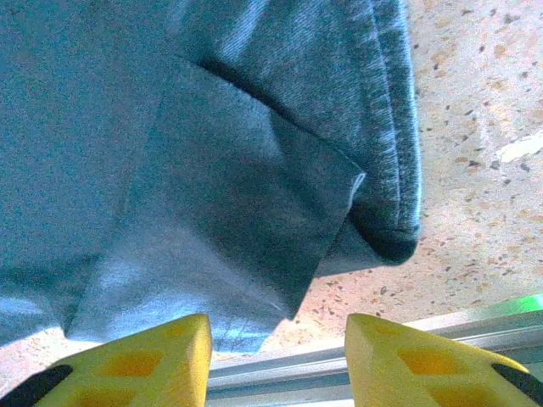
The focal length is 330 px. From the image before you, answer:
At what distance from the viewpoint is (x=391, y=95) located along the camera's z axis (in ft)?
0.318

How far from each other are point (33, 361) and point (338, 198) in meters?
0.340

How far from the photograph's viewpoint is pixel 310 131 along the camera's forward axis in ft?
0.364

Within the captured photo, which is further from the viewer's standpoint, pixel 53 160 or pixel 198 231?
pixel 53 160

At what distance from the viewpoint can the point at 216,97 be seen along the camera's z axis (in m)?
0.109

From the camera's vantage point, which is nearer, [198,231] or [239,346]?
[198,231]

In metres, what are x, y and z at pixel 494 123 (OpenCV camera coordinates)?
(0.063, -0.024, 0.094)

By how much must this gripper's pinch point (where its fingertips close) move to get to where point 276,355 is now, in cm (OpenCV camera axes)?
(0.1, 5.1, 9.8)

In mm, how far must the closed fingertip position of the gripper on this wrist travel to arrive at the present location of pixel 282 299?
42

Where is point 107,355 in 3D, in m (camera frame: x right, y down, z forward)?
(-0.034, 0.031, 0.068)

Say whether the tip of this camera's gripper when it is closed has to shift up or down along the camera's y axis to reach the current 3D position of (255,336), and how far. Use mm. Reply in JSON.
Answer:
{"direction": "down", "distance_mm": 26}

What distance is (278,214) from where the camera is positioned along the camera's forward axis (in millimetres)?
123

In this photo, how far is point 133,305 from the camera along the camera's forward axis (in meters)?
0.163

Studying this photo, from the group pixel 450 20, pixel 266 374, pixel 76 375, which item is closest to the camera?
pixel 76 375

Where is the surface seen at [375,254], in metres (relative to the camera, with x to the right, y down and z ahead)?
(0.036, 0.017, 0.116)

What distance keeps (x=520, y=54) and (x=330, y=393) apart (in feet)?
0.599

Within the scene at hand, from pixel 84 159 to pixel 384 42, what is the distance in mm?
136

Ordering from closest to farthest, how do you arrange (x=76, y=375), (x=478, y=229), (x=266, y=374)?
(x=76, y=375), (x=478, y=229), (x=266, y=374)

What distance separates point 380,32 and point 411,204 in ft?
0.174

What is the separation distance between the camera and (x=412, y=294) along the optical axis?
0.431 feet

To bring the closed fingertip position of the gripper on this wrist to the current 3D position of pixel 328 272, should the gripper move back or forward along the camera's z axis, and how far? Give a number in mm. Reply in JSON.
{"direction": "forward", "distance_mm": 39}

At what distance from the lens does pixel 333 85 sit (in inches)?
3.98

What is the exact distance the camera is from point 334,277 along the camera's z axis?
14.0 cm

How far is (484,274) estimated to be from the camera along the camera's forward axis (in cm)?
11.8

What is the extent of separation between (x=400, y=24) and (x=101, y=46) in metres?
0.104

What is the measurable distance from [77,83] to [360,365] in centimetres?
14.5

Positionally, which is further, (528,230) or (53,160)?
(53,160)
